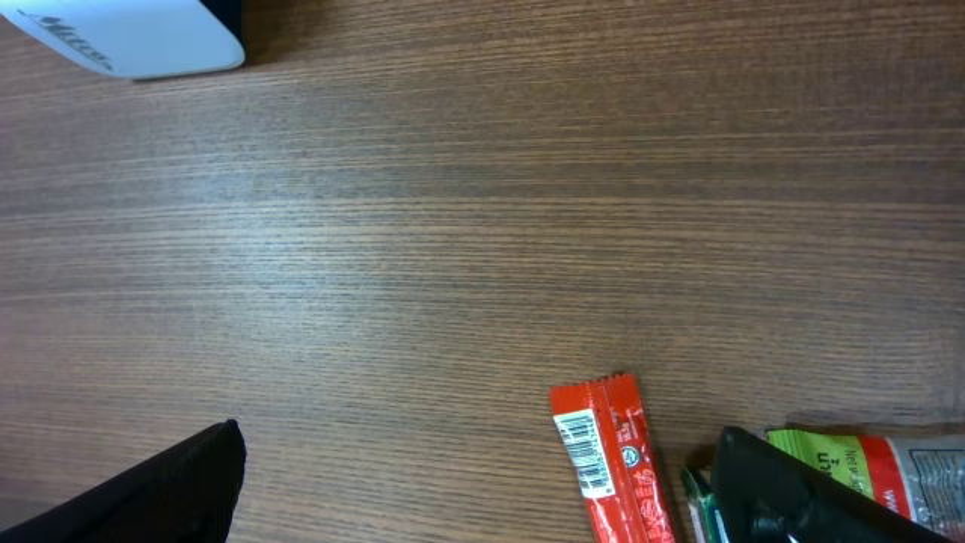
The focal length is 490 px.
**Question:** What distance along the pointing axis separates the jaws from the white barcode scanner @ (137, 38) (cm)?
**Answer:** 16.0 cm.

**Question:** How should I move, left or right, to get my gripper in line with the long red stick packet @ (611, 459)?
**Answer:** Right.

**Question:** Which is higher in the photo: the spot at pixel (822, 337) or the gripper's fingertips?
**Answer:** The spot at pixel (822, 337).

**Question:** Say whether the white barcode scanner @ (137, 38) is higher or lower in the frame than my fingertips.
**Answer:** Higher.

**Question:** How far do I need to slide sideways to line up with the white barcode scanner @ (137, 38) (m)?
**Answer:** Left: 0.149 m.

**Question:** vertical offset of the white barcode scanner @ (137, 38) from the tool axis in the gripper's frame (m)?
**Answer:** Up: 0.075 m.

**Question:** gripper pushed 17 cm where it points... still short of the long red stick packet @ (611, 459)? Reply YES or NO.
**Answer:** NO.

